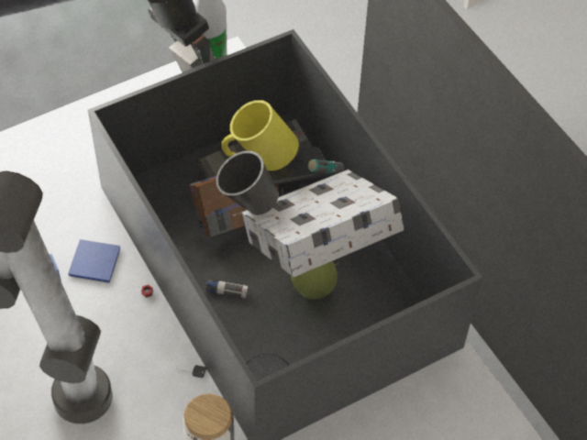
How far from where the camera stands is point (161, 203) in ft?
7.38

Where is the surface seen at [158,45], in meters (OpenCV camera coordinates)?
(-0.293, -0.378, 2.680)

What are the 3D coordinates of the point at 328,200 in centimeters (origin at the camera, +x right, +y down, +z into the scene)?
(5.8, -3.3, 204.4)

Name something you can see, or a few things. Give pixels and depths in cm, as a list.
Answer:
- jar (208, 419): 184.3 cm
- cup (248, 182): 206.5 cm

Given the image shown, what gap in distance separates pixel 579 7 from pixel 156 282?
5.991 ft

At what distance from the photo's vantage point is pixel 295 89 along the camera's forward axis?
7.548 ft

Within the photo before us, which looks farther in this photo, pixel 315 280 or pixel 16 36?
pixel 16 36

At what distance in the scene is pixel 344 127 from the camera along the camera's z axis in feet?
7.08

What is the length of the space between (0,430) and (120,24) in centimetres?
95.2

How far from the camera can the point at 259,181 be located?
1978 millimetres

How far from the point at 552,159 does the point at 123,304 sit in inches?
32.03

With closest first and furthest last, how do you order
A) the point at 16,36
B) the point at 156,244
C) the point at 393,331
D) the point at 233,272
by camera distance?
the point at 393,331
the point at 156,244
the point at 233,272
the point at 16,36

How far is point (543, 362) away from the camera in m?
2.62

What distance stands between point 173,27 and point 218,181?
0.30m

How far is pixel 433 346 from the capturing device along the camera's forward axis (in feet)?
6.62

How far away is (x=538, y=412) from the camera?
2745mm

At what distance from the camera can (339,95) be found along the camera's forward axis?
6.965 ft

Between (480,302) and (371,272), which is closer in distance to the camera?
(371,272)
